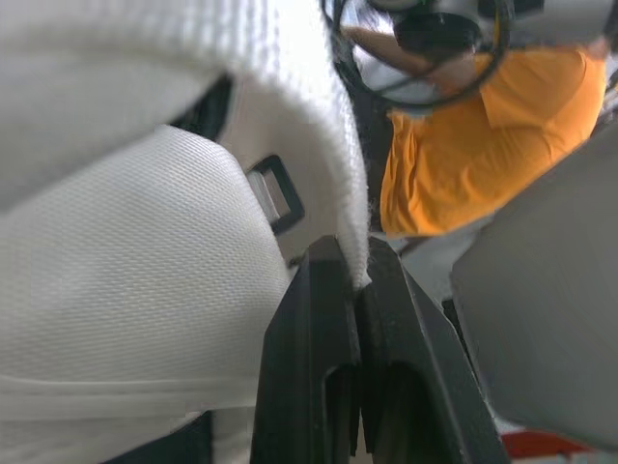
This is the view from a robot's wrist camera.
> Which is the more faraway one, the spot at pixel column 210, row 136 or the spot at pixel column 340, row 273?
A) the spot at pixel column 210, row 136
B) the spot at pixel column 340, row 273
A
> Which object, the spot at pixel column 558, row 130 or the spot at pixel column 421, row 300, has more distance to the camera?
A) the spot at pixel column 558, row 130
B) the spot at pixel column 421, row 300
A
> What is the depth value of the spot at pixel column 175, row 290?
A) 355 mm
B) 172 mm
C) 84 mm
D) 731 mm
C
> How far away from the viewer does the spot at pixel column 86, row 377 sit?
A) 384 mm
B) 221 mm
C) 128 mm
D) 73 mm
D
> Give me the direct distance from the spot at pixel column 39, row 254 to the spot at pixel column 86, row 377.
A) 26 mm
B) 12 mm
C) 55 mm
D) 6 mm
A
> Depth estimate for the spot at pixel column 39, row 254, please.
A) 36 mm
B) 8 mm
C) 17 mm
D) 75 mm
D
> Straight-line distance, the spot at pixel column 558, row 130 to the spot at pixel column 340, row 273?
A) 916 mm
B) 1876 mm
A
